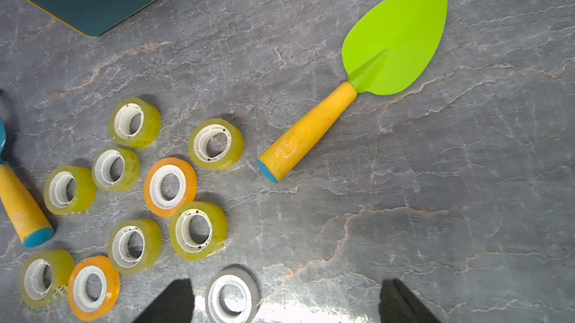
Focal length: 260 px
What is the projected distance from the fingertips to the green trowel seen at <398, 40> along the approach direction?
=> 184 mm more.
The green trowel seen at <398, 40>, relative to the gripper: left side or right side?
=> I'd say right.
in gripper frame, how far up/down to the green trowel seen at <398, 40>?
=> Shift 63 mm up.
